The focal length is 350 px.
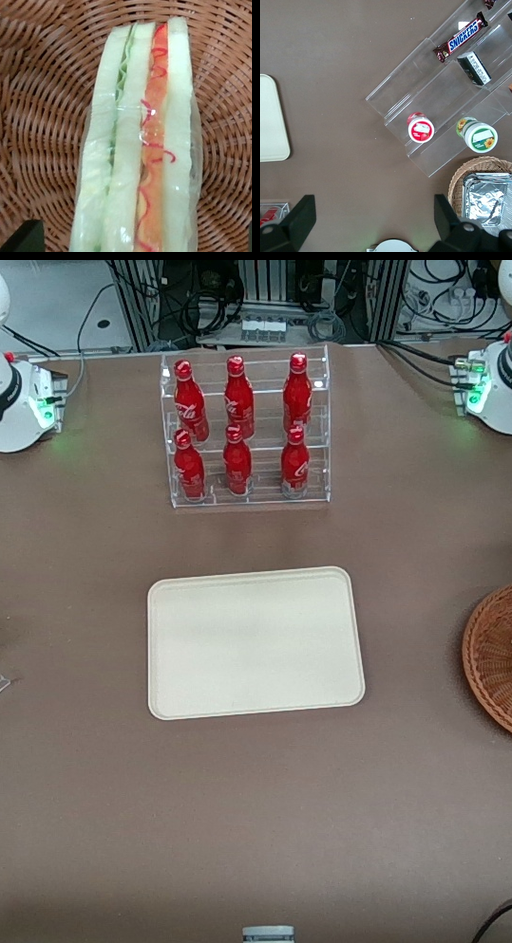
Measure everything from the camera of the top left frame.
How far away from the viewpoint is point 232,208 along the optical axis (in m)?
0.24

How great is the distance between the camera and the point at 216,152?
0.763 ft

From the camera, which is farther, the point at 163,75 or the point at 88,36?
the point at 88,36

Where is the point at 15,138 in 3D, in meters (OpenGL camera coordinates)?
(-0.075, -0.008, -0.253)

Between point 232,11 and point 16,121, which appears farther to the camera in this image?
point 16,121

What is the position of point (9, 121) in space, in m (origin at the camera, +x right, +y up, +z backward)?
(-0.079, 0.003, -0.252)

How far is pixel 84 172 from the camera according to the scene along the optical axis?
0.517ft

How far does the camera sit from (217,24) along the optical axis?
0.21 m

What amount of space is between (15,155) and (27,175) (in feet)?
0.05

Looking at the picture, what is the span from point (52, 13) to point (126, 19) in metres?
0.05

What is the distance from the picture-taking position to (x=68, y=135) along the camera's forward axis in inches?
9.69

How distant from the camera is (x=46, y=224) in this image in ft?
0.88

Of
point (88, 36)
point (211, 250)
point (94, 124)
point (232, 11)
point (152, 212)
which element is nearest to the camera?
point (152, 212)

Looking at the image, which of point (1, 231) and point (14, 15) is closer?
point (14, 15)

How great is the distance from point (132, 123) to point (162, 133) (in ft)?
0.05

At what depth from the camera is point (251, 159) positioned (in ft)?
0.74

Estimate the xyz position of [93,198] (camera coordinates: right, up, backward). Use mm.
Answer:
(-13, -30, -149)

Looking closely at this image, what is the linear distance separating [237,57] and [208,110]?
0.04 metres

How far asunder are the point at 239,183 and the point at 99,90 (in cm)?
12.0

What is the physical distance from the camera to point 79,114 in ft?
0.80

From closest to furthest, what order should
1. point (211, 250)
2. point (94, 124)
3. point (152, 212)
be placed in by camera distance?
point (152, 212)
point (94, 124)
point (211, 250)

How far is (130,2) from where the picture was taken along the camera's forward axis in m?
0.22

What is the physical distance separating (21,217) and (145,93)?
5.99 inches
